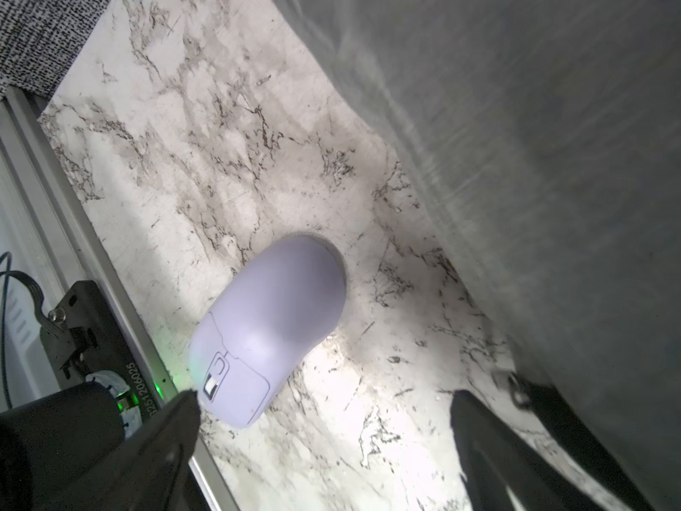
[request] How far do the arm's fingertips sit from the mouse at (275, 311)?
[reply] 5.9 centimeters
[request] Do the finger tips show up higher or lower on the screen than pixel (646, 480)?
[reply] higher
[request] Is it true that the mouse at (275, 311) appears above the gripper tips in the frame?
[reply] yes
